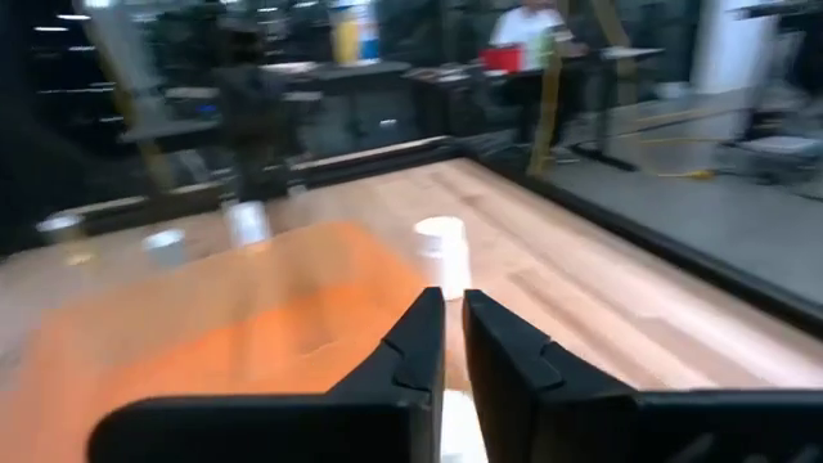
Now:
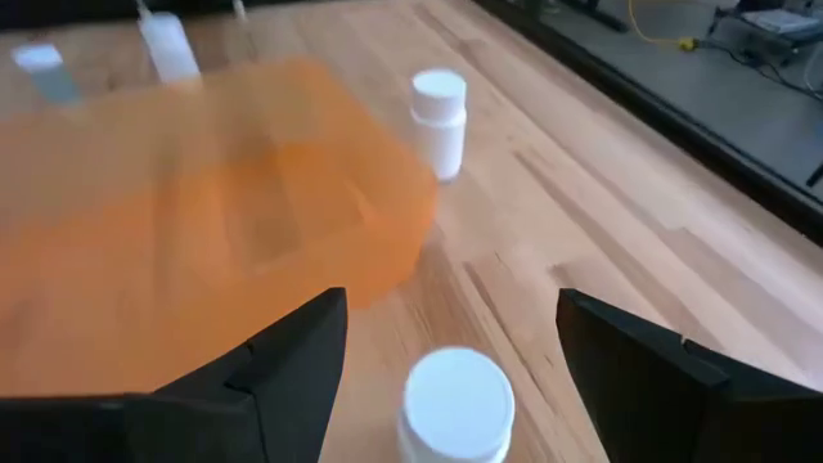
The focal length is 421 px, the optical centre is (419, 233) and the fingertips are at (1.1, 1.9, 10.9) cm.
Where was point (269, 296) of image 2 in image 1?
[311, 375]
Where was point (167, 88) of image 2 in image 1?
[242, 253]
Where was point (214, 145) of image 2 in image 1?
[274, 290]
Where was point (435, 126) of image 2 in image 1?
[437, 256]
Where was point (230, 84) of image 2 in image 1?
[288, 245]
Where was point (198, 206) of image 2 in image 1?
[262, 333]
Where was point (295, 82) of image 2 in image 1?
[335, 237]
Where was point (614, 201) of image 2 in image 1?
[594, 301]
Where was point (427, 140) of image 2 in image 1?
[431, 269]
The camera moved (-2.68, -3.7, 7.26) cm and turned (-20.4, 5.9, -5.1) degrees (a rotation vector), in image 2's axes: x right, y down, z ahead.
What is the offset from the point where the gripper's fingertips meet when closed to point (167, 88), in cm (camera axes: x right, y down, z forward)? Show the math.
Same point in image 1: (242, 253)
Lens distortion: small, but the point shifts too little to triangulate reliably
Depth by eye ~ 26.9 cm
Right of the camera ~ -16.3 cm
Down from the camera ~ -9.4 cm
Offset = (right, down, depth) - fingertips = (-16.3, -9.4, 26.9) - (1.1, 1.9, 10.9) = (-17.4, -11.3, 16.0) cm
Is that point where the fingertips would close? no
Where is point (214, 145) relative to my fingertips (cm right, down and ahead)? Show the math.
Same point in image 1: (274, 290)
Lens distortion: small
With the camera's turn undone = (274, 290) rotated by (20.4, -5.9, 5.1) degrees = (221, 121)
Disparity in y = 121 - 145 = -24 px
Pixels from centre = 121 - 233 = -112 px
Depth = (focal length * move down - pixels from centre * move ahead) / disparity = (421 * (-3.7) - (-112) * 7.26) / (-24) = (-1557.7 - (-813.12)) / (-24) = -744.58 / (-24) = 31.0 cm
Right of the camera ~ -15.3 cm
Down from the camera ~ -6.5 cm
Offset = (right, down, depth) - fingertips = (-15.3, -6.5, 31.0) - (1.1, 1.9, 10.9) = (-16.4, -8.4, 20.1) cm
Is that point where the fingertips would close? no
